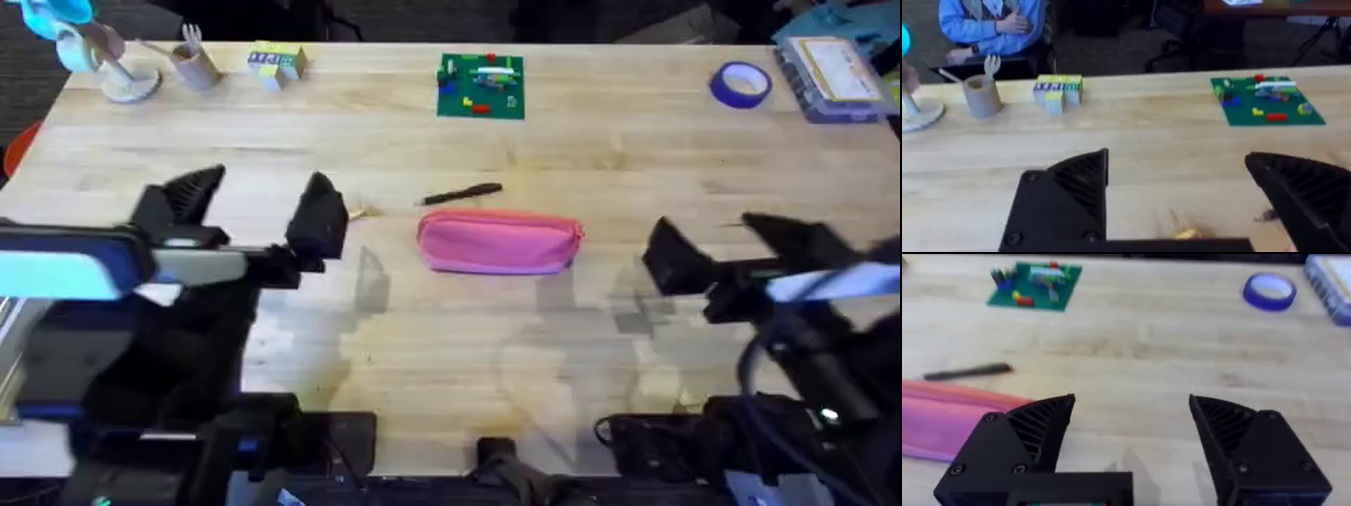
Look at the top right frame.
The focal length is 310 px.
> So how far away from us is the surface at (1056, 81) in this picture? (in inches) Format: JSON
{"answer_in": 23.5}
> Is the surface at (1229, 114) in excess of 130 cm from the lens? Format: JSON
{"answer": false}
